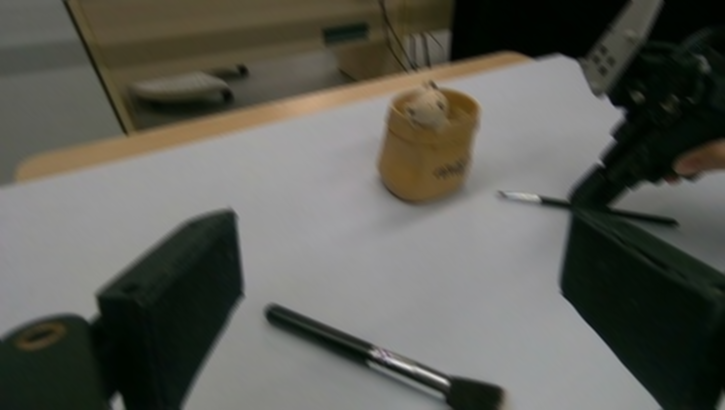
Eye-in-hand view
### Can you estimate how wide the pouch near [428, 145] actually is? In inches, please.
3 inches.

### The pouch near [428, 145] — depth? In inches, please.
12 inches.

